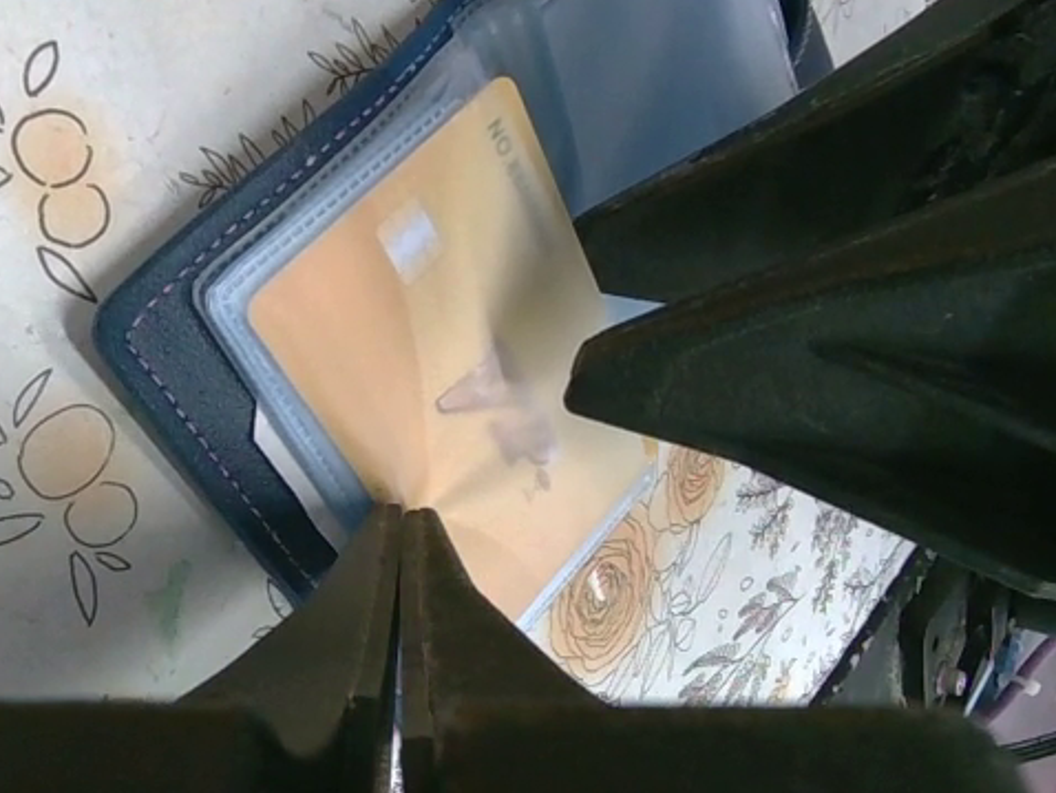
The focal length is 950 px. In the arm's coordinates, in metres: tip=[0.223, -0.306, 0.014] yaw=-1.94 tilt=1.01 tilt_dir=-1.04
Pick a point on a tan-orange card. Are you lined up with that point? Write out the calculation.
Tan-orange card: pixel (427, 319)
Where the gripper would land if lowered straight down: (364, 510)
Gap right in the image ≈ 0.002 m
Gap up in the image ≈ 0.032 m
Image right, in the arm's axes = (cos(yaw), sin(yaw)) = (cos(-1.94), sin(-1.94)) = (-0.361, -0.933)
Image up, in the arm's axes = (-sin(yaw), cos(yaw)) = (0.933, -0.361)
Move = gap right * image right + gap up * image up = 0.002 * (-0.361, -0.933) + 0.032 * (0.933, -0.361) = (0.029, -0.013) m
New position = tip + move = (0.223, -0.306) + (0.029, -0.013) = (0.252, -0.319) m
Distance to move = sqrt(0.029^2 + (-0.013)^2) = 0.032 m
Lined up (within 0.02 m)? 0.032 >= 0.02, so no
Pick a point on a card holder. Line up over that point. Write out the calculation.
Card holder: pixel (615, 9)
Where the gripper would land if lowered straight down: (364, 510)
Gap right in the image ≈ 0.040 m
Gap up in the image ≈ 0.082 m
Image right, in the arm's axes = (cos(yaw), sin(yaw)) = (cos(-1.94), sin(-1.94)) = (-0.361, -0.933)
Image up, in the arm's axes = (-sin(yaw), cos(yaw)) = (0.933, -0.361)
Move = gap right * image right + gap up * image up = 0.040 * (-0.361, -0.933) + 0.082 * (0.933, -0.361) = (0.062, -0.067) m
New position = tip + move = (0.223, -0.306) + (0.062, -0.067) = (0.285, -0.373) m
Distance to move = sqrt(0.062^2 + (-0.067)^2) = 0.091 m
Lined up before moving (within 0.02 m)? 0.091 >= 0.02, so no
